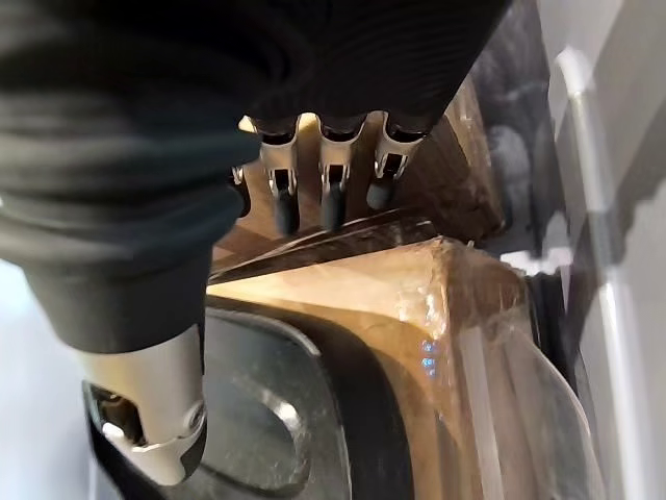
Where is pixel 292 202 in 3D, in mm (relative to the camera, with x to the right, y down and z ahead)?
(-11, -30, 155)

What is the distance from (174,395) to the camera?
0.075 m

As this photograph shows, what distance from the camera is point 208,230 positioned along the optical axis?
6.0 cm

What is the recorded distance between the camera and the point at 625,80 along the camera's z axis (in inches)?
6.22

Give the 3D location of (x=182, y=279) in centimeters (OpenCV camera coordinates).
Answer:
(-2.5, 0.3, 6.2)

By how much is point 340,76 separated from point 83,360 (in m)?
0.078

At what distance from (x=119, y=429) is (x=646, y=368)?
207 mm

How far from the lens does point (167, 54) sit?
41 millimetres

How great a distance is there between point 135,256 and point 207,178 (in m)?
0.017

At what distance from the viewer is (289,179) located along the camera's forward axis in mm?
146

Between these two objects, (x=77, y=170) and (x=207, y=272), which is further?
(x=207, y=272)

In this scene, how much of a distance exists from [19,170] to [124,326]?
30 millimetres

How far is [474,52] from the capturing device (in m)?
0.068

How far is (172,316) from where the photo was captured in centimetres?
6.5

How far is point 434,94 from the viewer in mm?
83

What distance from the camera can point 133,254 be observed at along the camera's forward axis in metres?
0.052

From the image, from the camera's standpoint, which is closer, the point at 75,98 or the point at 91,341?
the point at 75,98

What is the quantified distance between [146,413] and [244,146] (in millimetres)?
62

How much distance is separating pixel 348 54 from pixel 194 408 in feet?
0.282

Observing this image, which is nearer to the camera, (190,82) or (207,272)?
(190,82)

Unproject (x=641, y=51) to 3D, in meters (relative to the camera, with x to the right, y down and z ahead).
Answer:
(0.145, -0.096, 0.142)
